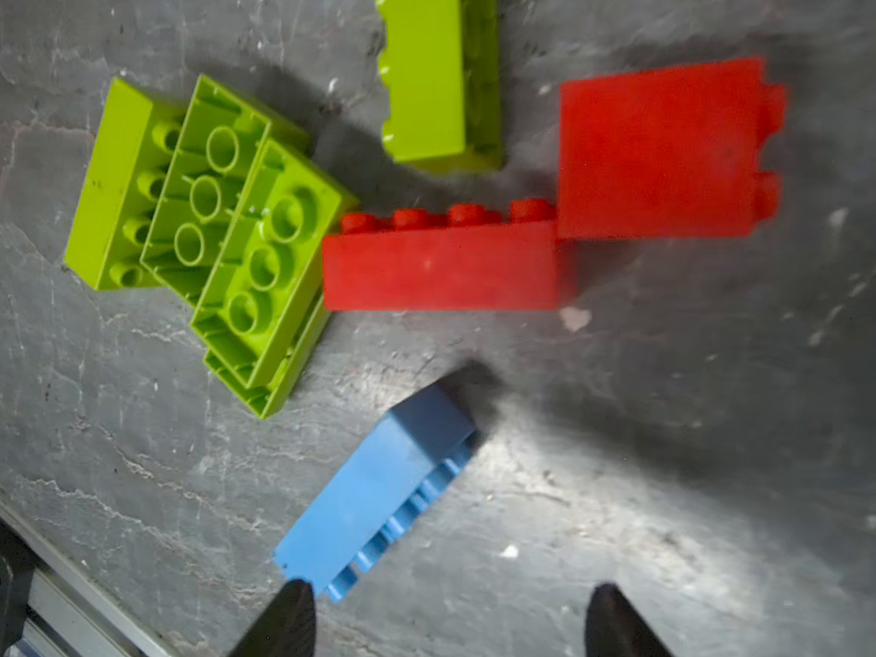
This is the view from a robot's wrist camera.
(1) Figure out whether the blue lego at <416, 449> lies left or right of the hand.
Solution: left
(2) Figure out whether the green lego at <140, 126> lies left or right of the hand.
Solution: left
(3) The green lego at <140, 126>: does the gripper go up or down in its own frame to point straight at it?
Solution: up
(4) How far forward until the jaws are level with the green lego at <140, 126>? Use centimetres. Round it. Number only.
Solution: 10
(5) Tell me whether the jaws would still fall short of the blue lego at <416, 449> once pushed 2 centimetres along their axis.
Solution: yes
